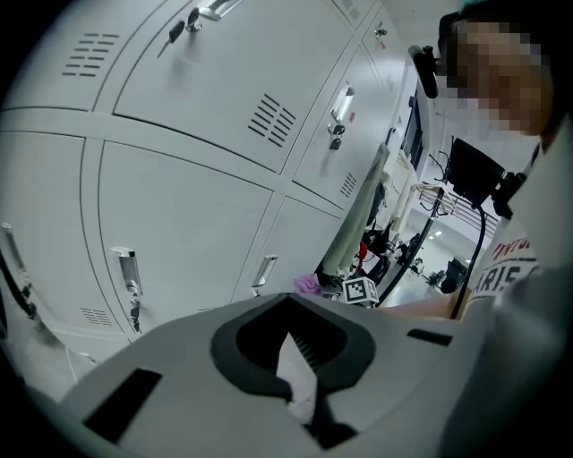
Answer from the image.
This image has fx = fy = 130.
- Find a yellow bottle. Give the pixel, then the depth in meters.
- I don't see a yellow bottle.
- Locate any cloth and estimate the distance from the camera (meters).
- (309,284), 0.414 meters
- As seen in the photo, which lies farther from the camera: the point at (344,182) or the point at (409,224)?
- The point at (409,224) is further away.
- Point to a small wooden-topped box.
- There isn't a small wooden-topped box in this view.
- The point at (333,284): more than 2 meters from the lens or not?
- Nope.
